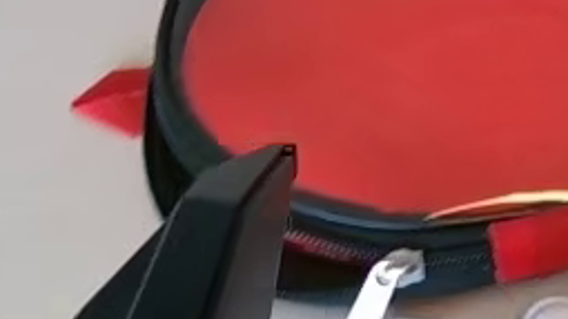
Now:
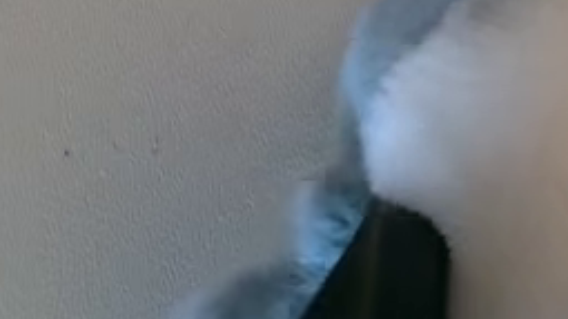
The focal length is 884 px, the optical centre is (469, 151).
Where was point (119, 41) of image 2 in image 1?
out of view
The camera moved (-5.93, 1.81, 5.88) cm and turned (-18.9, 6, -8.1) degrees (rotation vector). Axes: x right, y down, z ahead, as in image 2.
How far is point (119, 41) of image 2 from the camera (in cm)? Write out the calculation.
Same point in image 1: out of view, so can't triangulate
Depth by eye ≈ 15.8 cm
